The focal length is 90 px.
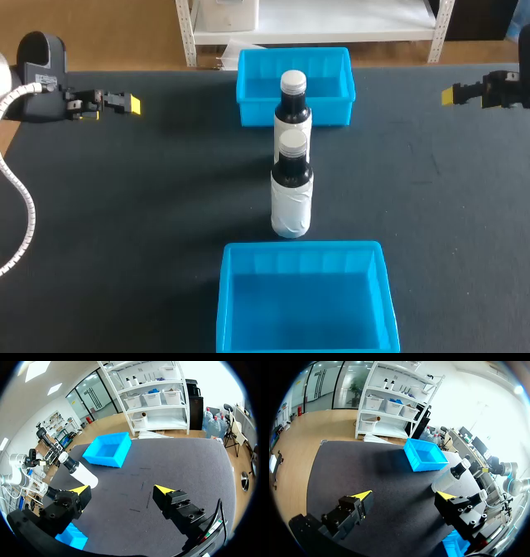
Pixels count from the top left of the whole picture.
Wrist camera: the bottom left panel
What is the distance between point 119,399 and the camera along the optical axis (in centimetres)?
124.6

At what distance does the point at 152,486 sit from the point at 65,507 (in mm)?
265

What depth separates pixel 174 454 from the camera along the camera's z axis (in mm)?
313

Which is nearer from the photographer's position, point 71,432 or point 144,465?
point 144,465

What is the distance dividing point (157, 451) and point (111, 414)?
12.386 ft

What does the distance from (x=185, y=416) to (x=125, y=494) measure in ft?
5.963

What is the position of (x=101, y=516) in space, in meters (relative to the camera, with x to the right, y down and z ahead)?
(-0.087, 0.217, 0.250)

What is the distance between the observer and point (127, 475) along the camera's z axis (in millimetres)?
337

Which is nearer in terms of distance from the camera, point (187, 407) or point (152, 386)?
point (187, 407)

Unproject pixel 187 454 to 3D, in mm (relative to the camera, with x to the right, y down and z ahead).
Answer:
(251, -6, 285)

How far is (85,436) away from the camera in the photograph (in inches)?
119.71

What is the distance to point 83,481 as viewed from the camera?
305mm

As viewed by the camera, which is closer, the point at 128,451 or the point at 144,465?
the point at 144,465

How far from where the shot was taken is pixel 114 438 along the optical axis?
47.2 centimetres

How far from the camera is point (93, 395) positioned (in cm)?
293.4

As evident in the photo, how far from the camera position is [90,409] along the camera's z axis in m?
3.579

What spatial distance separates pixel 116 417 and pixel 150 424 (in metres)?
2.052
